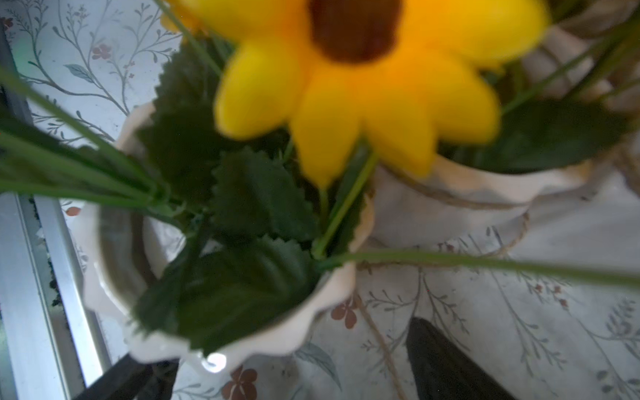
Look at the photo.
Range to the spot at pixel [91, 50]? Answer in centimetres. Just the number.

17.7

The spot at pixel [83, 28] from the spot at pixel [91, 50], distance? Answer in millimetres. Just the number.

26

